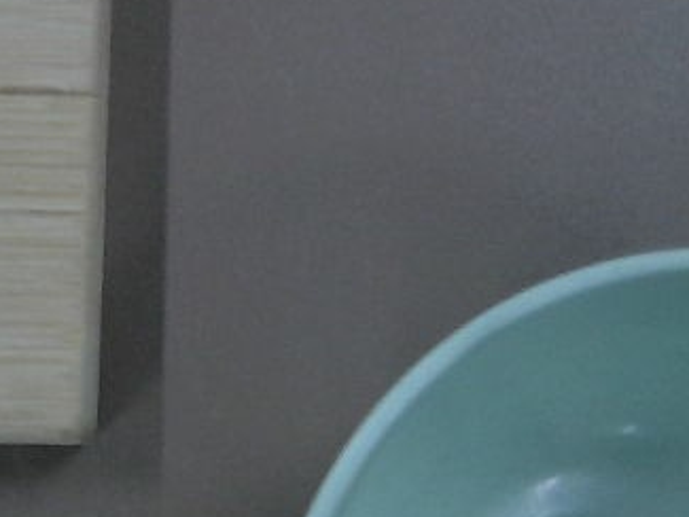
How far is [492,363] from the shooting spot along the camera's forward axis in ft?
0.559

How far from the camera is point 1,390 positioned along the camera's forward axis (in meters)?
0.167

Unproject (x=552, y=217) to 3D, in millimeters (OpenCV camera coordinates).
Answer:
(42, -8, 204)

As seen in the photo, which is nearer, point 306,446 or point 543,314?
point 543,314

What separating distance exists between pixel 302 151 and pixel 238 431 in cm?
5.7

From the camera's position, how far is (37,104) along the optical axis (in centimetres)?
17.7

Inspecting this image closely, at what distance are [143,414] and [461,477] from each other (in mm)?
60

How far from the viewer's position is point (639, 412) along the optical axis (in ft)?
0.596

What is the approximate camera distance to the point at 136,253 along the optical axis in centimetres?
19.0

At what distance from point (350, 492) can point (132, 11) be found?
0.106 m

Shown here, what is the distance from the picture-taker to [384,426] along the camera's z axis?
169mm

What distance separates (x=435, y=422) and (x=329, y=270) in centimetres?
3.9

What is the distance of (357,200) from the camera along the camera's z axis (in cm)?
19.9

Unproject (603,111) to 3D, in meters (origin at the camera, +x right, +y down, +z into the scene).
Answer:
(0.053, -0.030, 0.211)

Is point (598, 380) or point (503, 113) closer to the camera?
point (598, 380)

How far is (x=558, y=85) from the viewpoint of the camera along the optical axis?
0.210 m

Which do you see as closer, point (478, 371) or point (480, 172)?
point (478, 371)

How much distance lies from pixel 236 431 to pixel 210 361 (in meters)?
0.014

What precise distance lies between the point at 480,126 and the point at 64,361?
3.78 inches

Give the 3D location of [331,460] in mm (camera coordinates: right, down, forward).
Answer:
(-2, 39, 188)

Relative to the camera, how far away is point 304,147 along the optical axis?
200mm
